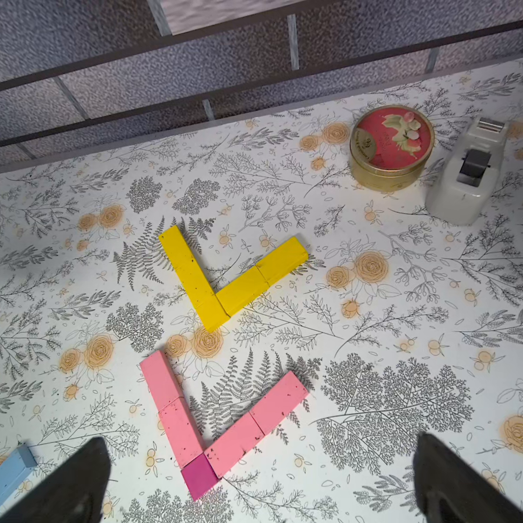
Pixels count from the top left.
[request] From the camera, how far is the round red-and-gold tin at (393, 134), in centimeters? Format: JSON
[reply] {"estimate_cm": 39.3}
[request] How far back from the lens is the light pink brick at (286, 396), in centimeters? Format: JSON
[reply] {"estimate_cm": 32.9}
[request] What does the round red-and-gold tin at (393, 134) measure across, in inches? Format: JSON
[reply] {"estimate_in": 3.8}
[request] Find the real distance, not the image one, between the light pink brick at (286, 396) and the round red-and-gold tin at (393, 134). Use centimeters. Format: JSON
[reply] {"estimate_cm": 32.6}
